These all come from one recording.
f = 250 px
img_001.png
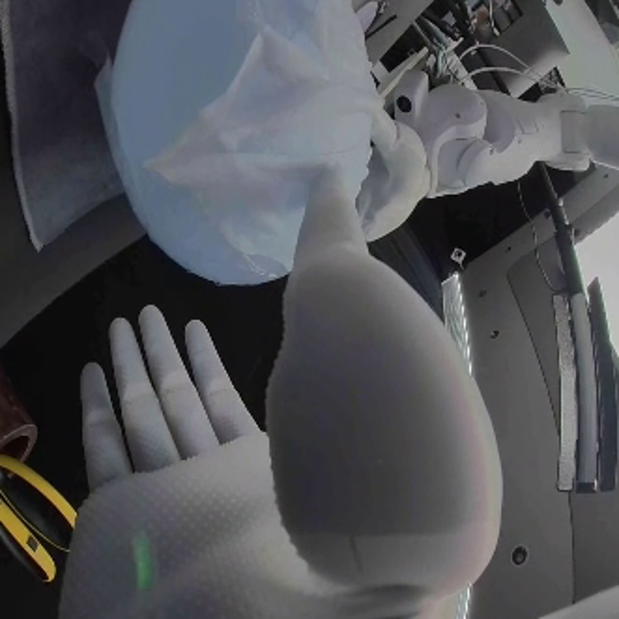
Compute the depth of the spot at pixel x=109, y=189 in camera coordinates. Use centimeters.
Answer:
18.1 cm
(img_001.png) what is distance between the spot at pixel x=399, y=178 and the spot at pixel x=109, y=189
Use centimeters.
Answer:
29.3 cm
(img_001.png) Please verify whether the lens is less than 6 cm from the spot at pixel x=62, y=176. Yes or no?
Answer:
no
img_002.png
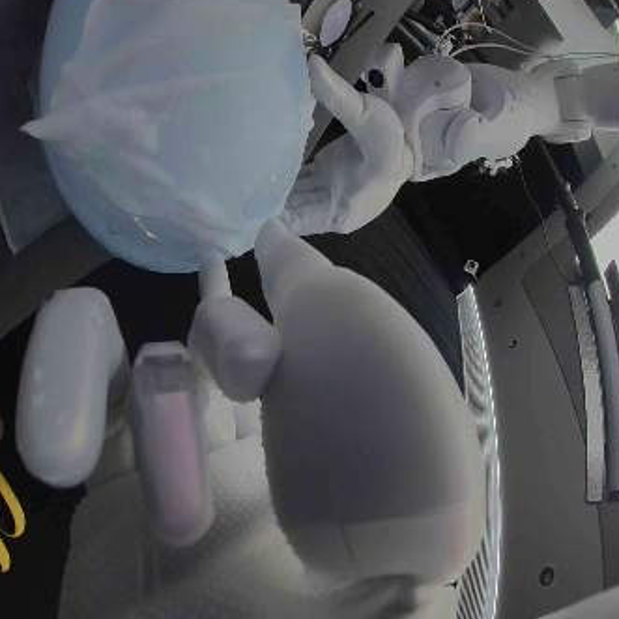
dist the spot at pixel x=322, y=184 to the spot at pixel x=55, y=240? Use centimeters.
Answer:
30.4 cm
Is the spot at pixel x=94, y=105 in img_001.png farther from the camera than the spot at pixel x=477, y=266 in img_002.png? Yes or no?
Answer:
no
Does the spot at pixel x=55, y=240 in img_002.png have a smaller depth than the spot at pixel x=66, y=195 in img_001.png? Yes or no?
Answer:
no
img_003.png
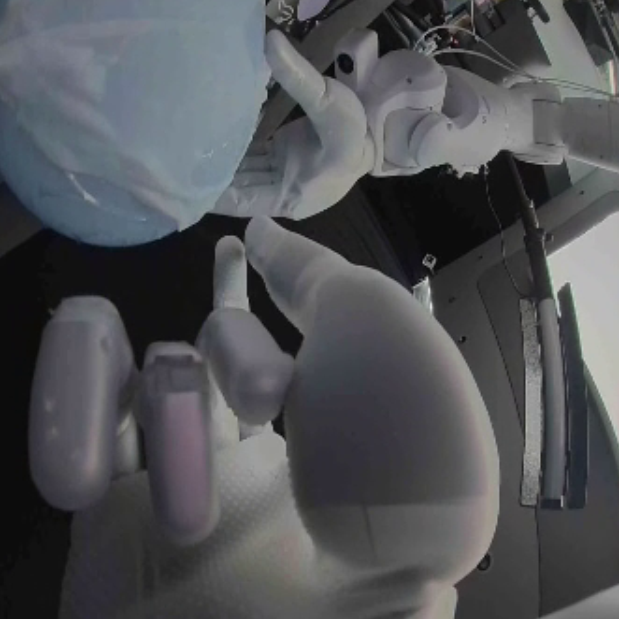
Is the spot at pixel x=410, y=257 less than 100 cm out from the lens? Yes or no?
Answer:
no
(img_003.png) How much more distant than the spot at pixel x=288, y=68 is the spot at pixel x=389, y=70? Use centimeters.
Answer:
5.9 cm
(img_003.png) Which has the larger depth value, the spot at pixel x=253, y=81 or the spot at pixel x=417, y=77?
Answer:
the spot at pixel x=417, y=77
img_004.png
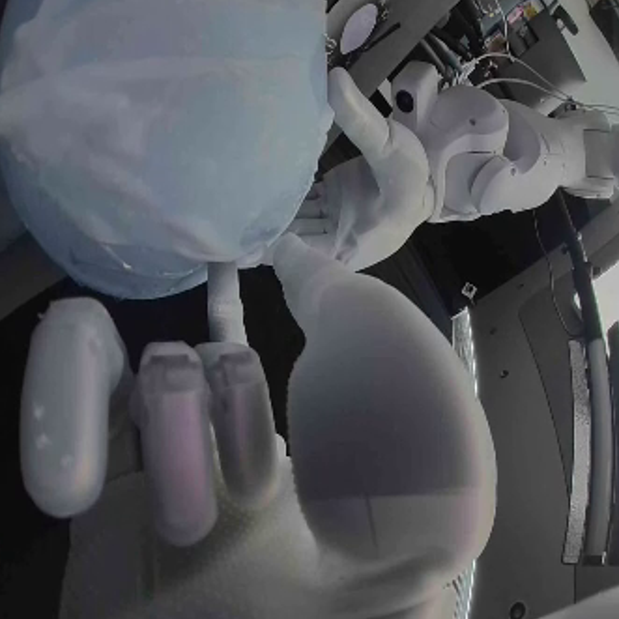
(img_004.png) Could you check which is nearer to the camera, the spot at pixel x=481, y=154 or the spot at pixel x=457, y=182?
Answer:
the spot at pixel x=481, y=154
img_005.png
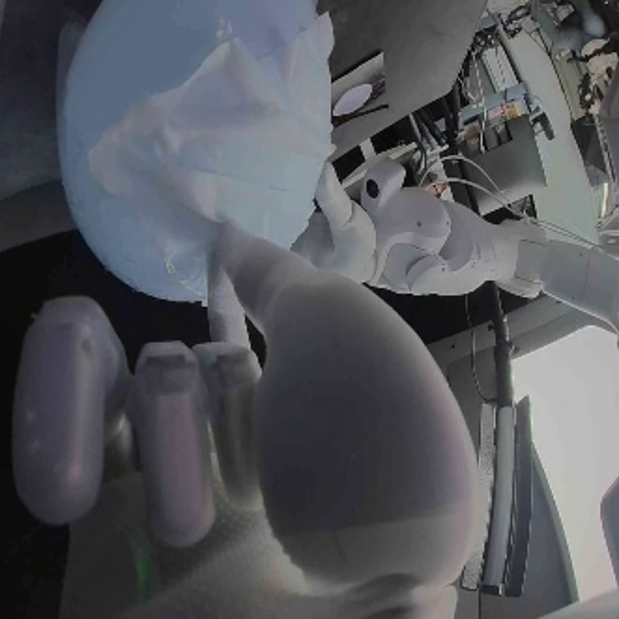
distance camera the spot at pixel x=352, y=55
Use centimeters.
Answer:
27.2 cm
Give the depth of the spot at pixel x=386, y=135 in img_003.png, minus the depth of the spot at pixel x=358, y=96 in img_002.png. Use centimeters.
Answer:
5.5 cm
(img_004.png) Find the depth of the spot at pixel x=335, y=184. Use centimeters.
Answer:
23.4 cm
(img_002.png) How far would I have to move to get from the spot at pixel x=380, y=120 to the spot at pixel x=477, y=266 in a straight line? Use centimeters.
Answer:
295.8 cm
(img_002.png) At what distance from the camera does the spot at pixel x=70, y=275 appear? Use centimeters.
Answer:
22.3 cm
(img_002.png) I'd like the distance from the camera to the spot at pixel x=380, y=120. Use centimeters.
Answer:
19.3 cm
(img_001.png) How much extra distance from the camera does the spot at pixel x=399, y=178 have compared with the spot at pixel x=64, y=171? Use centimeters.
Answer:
12.3 cm
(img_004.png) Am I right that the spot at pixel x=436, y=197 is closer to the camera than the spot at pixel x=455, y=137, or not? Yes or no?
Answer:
no
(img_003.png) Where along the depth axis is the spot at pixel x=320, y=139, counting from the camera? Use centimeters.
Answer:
21.3 cm
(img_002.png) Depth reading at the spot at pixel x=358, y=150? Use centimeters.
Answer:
23.6 cm
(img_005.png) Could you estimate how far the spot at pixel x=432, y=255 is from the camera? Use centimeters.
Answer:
27.4 cm
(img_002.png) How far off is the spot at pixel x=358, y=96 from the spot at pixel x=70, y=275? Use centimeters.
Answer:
35.9 cm
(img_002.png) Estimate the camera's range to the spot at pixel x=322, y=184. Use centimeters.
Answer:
26.4 cm
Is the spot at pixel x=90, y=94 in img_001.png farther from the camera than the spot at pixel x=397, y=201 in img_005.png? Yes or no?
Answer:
no
